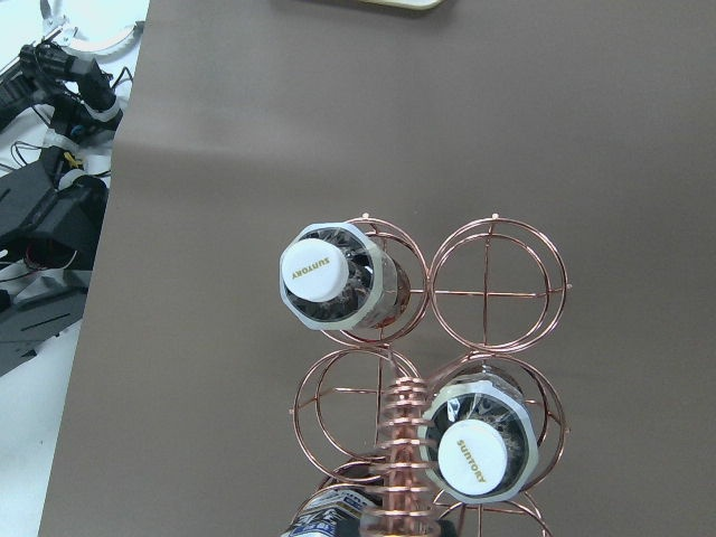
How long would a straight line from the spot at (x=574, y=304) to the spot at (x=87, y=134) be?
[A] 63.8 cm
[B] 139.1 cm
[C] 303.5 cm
[A]
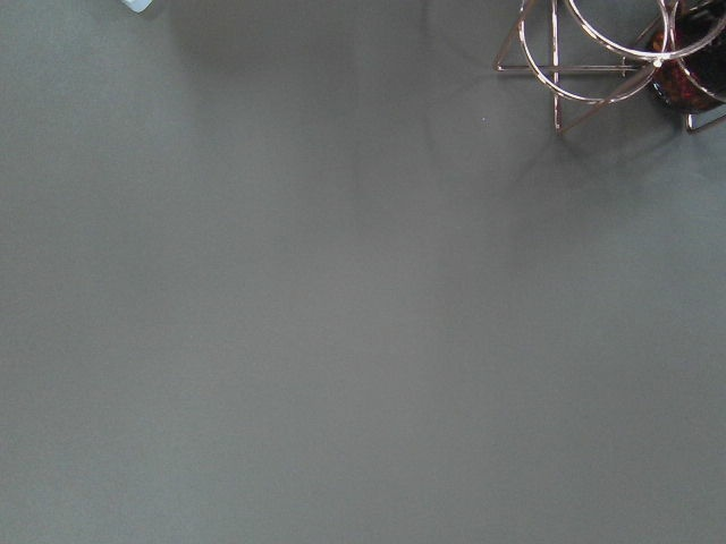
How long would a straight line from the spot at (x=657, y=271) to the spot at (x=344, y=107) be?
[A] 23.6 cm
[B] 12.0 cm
[A]
